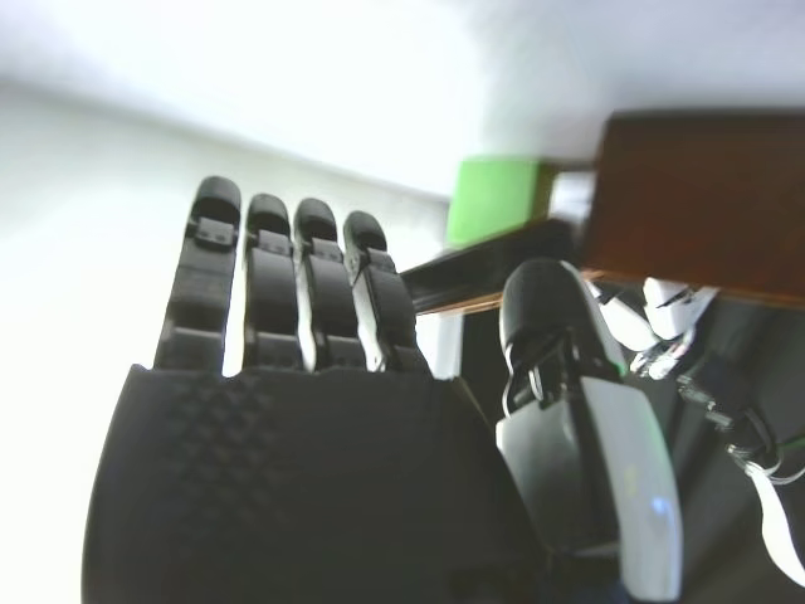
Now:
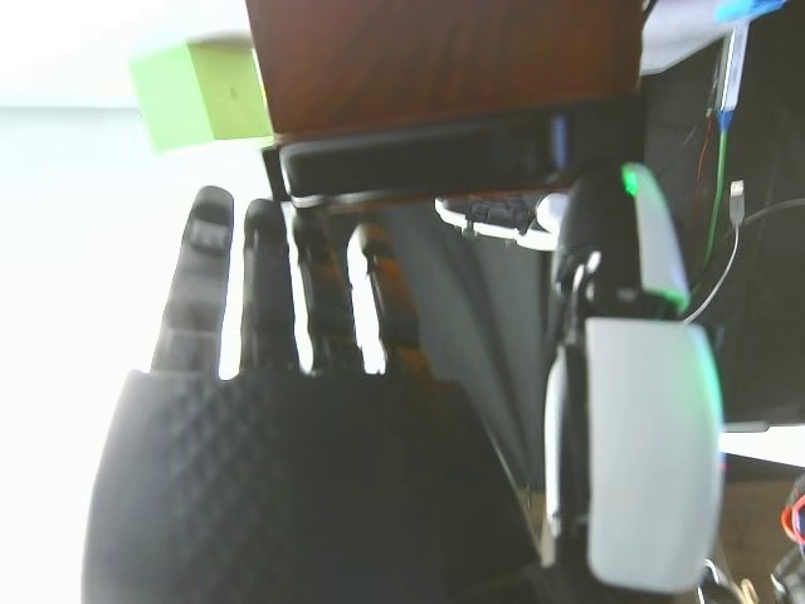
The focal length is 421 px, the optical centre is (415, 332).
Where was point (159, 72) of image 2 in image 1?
[485, 174]
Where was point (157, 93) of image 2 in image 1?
[475, 191]
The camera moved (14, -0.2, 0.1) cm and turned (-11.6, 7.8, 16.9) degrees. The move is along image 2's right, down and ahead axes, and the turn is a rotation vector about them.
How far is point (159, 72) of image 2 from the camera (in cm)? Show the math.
Same point in image 1: (485, 174)
Lens distortion: too large to triangulate
Depth by eye ≈ 27.5 cm
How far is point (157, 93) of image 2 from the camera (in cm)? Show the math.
Same point in image 1: (475, 191)
Lens distortion: small
With the camera's turn undone = (475, 191) rotated by (11.6, -7.8, -16.9) degrees = (360, 85)
Parallax in x = 360 - 157 = 203 px
Pixels from centre = 360 - 415 = -55 px
Depth = (focal length · move right - pixels from centre · move ahead) / parallax = (421 · 14 - (-55) · 0.1) / 203 = (5894 - (-5.5)) / 203 = 5899.5 / 203 = 29.1 cm
